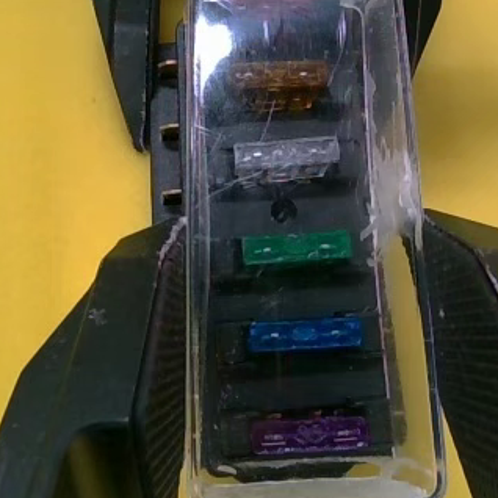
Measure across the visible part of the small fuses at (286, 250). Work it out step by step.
Actual size ≈ 1.8 cm
Endpoints: (241, 253), (350, 246)
Size in the image = sqrt((350 - 241)^2 + (253 - 246)^2) = 109 px
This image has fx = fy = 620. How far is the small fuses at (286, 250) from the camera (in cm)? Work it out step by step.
Distance = focal length * actual size / size in the image = 620 * 1.8 / 109 = 10.2 cm
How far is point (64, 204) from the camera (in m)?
0.13
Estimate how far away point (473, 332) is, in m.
0.07
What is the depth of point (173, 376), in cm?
7.5
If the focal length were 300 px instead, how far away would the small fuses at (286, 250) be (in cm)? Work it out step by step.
Distance = focal length * actual size / size in the image = 300 * 1.8 / 109 = 5.0 cm
